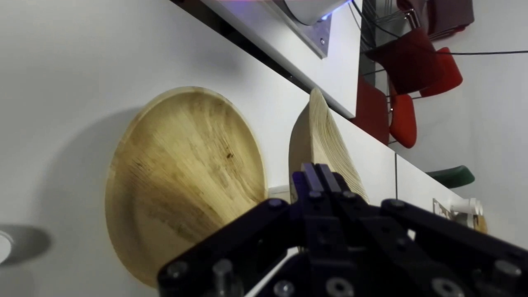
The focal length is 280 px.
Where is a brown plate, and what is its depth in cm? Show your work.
Location: (186, 182)
Edge pixels: (107, 229), (244, 121)
Span in pixels = sqrt((244 - 107)^2 + (229 - 121)^2) = 174 px
Actual span ≈ 22.8 cm
Distance from the camera = focal length * actual span / span in pixels = 280 * 22.8 / 174 = 36.7 cm
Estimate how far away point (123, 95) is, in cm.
34.7
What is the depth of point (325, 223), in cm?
9.9
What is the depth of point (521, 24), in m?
2.185
